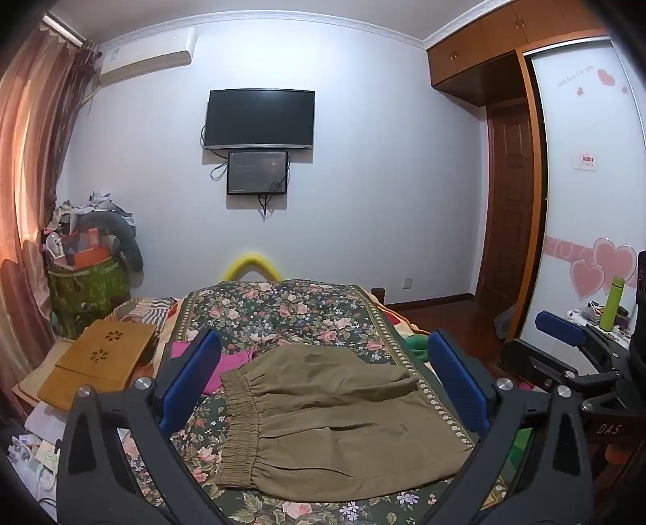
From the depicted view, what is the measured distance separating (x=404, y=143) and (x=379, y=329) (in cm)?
161.3

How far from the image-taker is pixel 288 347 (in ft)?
1.932

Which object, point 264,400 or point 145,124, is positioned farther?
point 145,124

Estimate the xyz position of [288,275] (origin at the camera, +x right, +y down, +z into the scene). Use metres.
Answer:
(-0.262, 0.110, 1.797)

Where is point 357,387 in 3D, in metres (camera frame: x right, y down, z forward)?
(0.069, 0.257, 0.456)

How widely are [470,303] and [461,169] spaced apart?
53.35 inches

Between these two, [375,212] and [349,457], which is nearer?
[349,457]

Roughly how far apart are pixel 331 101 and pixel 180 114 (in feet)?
3.608

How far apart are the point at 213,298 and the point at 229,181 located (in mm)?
888

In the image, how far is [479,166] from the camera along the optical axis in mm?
2024

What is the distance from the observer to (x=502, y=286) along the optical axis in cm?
190.0

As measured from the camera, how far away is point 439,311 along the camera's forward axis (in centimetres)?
212.6

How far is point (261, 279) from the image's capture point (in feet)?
5.685

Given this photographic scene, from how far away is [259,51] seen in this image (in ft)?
4.286

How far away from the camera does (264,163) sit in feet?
4.877

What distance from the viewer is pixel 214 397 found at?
42.8 cm

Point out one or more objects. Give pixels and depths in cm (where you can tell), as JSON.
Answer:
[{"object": "floral bedspread", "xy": [283, 311], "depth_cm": 90.5}, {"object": "wooden lap tray", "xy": [101, 360]}, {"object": "green laundry bag", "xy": [85, 291]}, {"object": "green bottle", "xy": [612, 303]}, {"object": "pink garment", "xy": [226, 360]}]

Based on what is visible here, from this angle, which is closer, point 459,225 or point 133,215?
point 133,215
